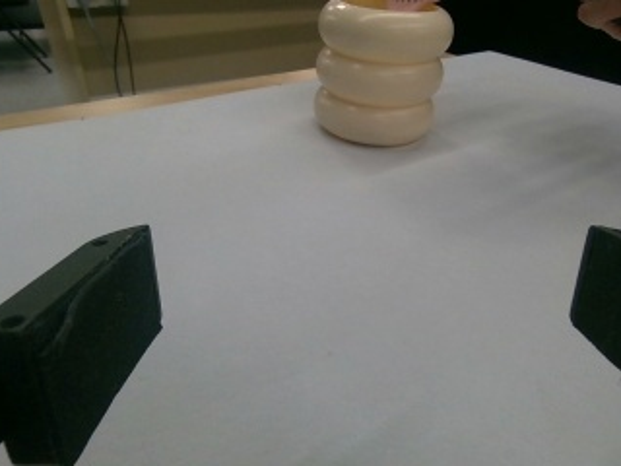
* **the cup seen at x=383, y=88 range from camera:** 31 cm
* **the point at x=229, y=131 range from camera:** 36 cm
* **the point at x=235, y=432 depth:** 15 cm
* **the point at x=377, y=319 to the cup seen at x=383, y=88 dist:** 19 cm
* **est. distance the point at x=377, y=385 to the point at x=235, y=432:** 6 cm
